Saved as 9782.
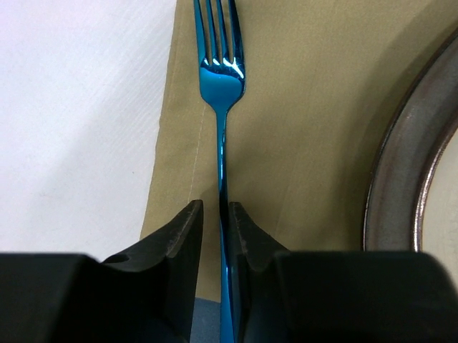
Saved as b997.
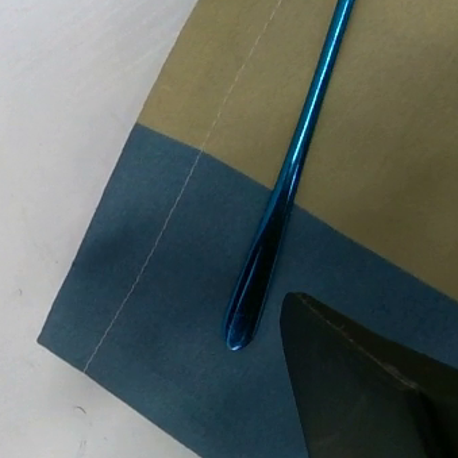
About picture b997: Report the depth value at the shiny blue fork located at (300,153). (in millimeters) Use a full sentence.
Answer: The range from the camera to the shiny blue fork located at (300,153) is 159 mm.
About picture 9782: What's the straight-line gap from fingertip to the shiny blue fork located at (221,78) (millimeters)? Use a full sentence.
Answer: The shiny blue fork located at (221,78) lies roughly 66 mm from the fingertips.
